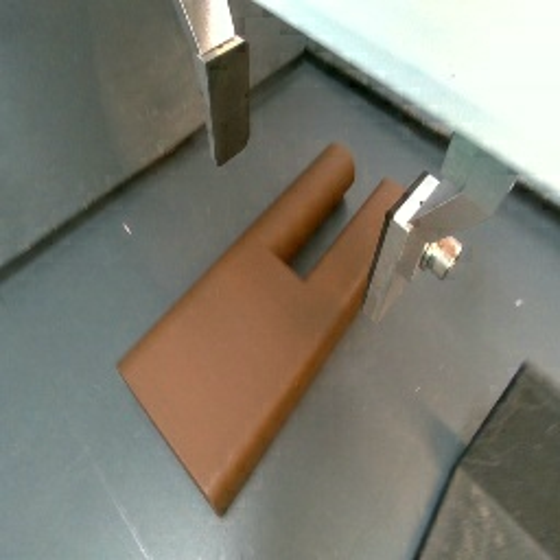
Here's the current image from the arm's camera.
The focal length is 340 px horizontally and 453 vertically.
The surface at 405,292 is how far from the camera, in cm?
That's 18.5 cm.
The surface at 121,33 vs the surface at 278,414: how much deeper into the scene is the first, in cm?
The gap is 6.8 cm.
Measure the surface at 121,33 to the surface at 235,504, straight line. (in cm)
Straight line: 20.3 cm.
depth of the surface at 22,121
(in cm)
17.7 cm or so.
Determine whether the surface at 252,84 is located at a distance greater than 40 cm from the camera. True or false?
False.
Determine whether the surface at 235,504 is positioned at a distance of less than 6 cm from the camera. True or false?
False.
